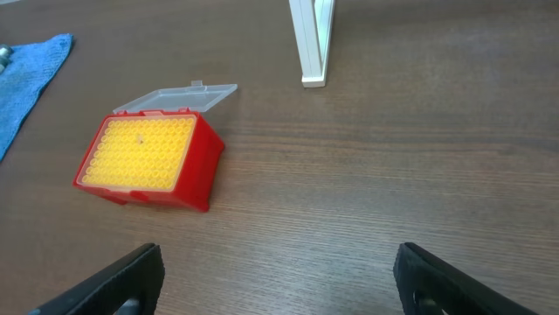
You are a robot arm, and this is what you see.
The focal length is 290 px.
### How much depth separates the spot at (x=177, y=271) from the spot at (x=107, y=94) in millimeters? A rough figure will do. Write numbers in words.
One hundred fifty-eight millimetres.

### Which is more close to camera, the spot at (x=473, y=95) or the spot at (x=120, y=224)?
The spot at (x=473, y=95).

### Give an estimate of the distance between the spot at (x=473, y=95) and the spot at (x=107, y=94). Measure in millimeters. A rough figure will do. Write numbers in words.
Four hundred seventy-five millimetres.

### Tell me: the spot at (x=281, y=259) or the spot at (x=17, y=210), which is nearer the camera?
The spot at (x=281, y=259).

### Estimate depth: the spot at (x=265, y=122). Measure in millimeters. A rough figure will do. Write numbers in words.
Three hundred twenty-six millimetres.

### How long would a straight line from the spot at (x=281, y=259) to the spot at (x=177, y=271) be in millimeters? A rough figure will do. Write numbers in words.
One hundred three millimetres.

